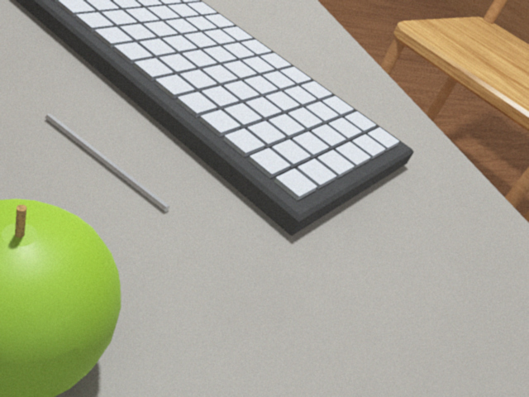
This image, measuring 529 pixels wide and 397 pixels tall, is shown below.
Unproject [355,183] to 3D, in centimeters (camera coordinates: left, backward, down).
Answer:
(-5.0, -31.1, -0.9)

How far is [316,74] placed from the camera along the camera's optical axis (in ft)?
1.425

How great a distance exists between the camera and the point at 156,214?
0.856 ft

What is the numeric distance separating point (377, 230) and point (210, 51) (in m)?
0.161

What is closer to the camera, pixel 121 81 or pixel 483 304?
pixel 483 304

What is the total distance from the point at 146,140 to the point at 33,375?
172 millimetres

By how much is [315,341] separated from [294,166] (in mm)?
103

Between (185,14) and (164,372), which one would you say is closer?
(164,372)

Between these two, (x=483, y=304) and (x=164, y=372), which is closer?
(x=164, y=372)

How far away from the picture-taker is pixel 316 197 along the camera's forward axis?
0.288 metres

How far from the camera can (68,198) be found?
251 mm

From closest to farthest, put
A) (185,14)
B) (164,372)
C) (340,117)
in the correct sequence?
1. (164,372)
2. (340,117)
3. (185,14)

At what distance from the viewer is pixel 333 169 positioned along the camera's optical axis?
1.009 feet

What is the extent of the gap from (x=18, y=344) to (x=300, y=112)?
23.7 centimetres

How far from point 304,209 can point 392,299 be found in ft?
0.199

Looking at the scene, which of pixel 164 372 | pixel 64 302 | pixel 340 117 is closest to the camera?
pixel 64 302

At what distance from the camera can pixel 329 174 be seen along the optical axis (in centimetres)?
30.2

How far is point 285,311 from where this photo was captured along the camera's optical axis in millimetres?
242

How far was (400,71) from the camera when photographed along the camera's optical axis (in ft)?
7.346

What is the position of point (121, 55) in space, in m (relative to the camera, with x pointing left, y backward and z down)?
(0.084, -0.330, -0.085)

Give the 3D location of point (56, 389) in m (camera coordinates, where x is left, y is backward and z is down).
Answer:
(0.059, -0.158, 0.054)

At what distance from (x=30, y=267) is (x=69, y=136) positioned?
14.5 centimetres

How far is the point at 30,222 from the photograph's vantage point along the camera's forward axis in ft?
0.518
